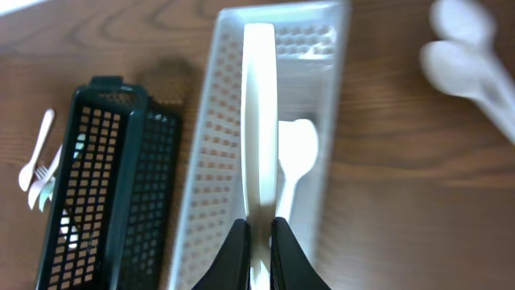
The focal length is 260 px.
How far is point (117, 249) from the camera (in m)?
0.279
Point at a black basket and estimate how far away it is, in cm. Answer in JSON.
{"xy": [105, 238], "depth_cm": 37.5}
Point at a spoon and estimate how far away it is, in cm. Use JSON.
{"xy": [453, 63], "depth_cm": 25.5}
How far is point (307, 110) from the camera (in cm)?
30.5
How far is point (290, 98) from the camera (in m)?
0.314
